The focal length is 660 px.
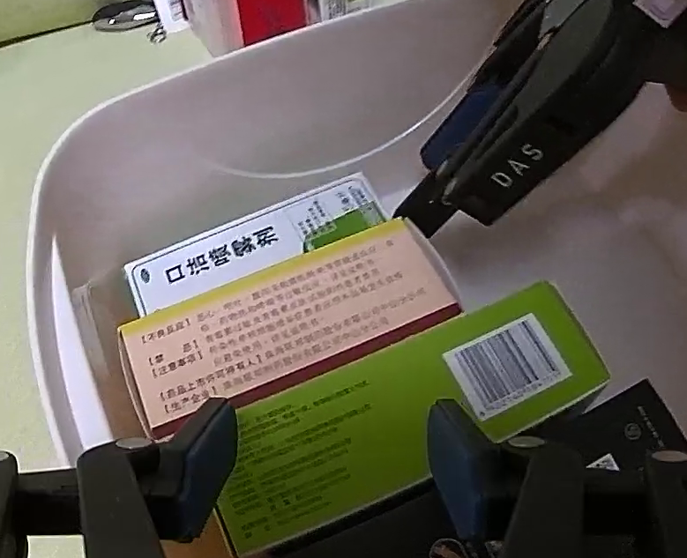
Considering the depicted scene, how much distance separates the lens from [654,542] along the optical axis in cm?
7.4

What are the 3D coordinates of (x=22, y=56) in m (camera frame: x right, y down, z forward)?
(-0.268, -0.185, 0.485)

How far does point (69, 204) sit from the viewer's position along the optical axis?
227 mm

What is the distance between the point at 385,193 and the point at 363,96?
59mm

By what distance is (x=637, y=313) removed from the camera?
0.299 metres

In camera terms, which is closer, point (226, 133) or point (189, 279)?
point (189, 279)

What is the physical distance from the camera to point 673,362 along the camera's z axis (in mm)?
283

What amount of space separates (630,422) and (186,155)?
0.196 metres

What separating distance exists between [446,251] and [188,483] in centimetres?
23.3

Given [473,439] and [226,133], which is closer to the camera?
[473,439]

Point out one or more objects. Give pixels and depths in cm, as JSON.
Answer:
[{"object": "green box", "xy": [386, 390], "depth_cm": 18.2}, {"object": "black box", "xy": [642, 435], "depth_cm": 17.3}]

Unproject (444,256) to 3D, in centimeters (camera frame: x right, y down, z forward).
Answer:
(4.9, -1.1, 32.0)

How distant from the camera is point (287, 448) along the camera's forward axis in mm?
173

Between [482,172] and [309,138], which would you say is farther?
[309,138]

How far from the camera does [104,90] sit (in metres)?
0.444

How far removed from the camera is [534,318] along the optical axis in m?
0.192

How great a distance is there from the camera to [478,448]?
0.109m

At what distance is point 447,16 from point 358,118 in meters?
0.062
